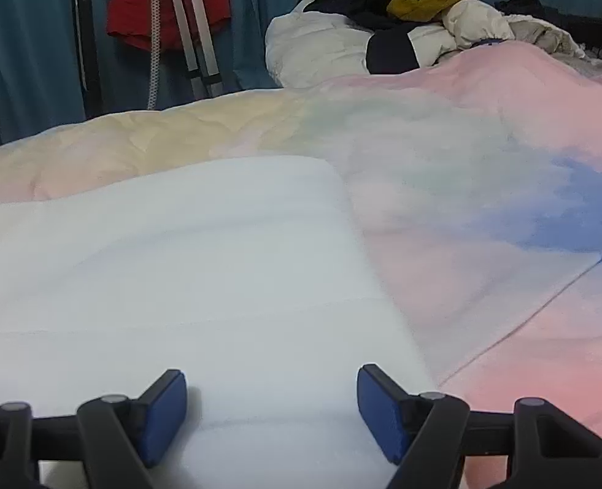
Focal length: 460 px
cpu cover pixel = Not visible.
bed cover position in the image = (541, 185)
